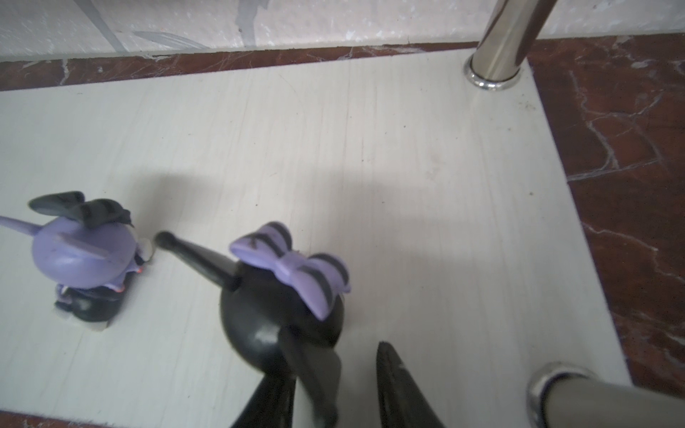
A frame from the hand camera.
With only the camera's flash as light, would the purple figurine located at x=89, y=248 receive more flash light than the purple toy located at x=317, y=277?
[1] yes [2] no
2
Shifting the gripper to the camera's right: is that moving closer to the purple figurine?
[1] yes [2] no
2
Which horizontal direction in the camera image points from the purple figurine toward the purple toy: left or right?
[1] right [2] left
1
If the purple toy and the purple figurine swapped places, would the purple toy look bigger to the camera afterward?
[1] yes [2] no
2
